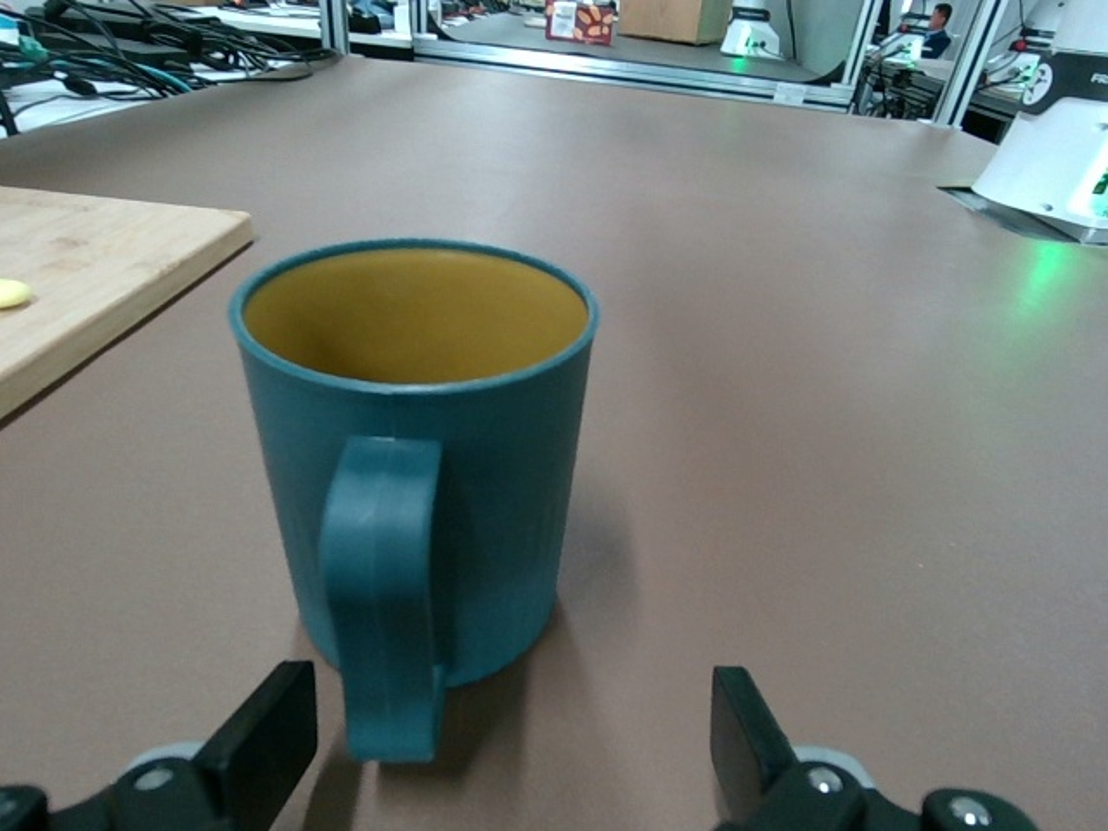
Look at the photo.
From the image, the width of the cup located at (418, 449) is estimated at 6.8cm.
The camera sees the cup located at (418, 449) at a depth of 12.1cm.
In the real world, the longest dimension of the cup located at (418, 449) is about 11.6cm.
